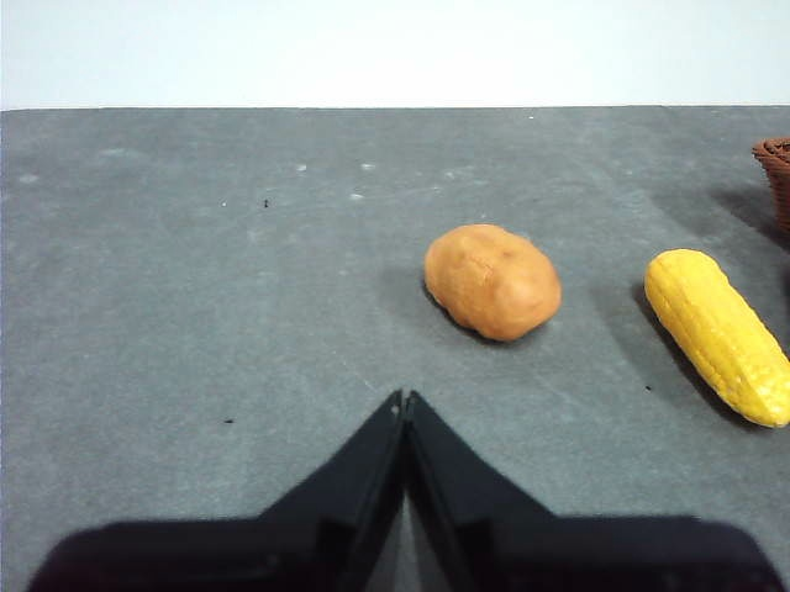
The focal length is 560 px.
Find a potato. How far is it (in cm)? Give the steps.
Location: (493, 281)
Edge pixels: (453, 319), (530, 241)
Size in pixels = √((530 - 453)² + (319 - 241)²) = 110 px
Actual size ≈ 6.3 cm
Distance from the camera = focal length · actual size / size in pixels = 560 · 6.3 / 110 = 32.1 cm
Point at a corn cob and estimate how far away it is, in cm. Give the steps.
Location: (719, 334)
Edge pixels: (692, 363), (755, 314)
Size in pixels = √((755 - 692)² + (363 - 314)²) = 80 px
Actual size ≈ 4.2 cm
Distance from the camera = focal length · actual size / size in pixels = 560 · 4.2 / 80 = 29.4 cm
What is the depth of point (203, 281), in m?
0.370
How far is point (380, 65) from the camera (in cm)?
69.1
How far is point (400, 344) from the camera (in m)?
0.324
